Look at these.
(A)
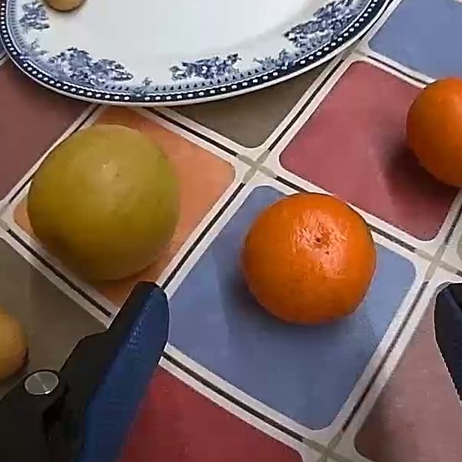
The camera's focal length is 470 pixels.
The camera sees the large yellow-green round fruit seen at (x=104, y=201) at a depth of 124 millimeters.
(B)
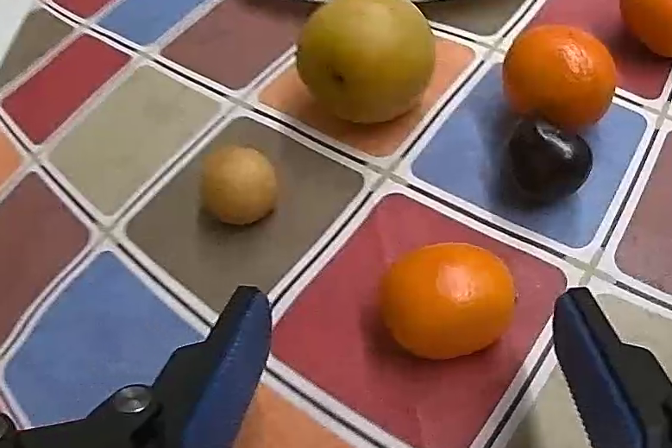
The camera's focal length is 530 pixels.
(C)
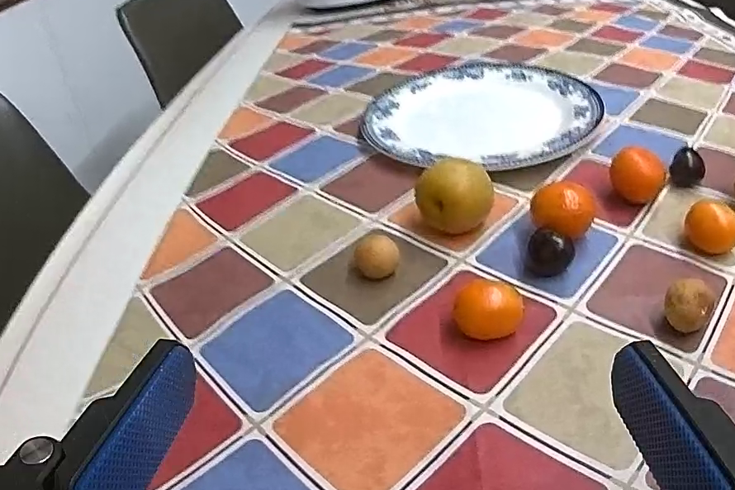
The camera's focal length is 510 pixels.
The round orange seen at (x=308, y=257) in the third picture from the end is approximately 40 millimeters in width.
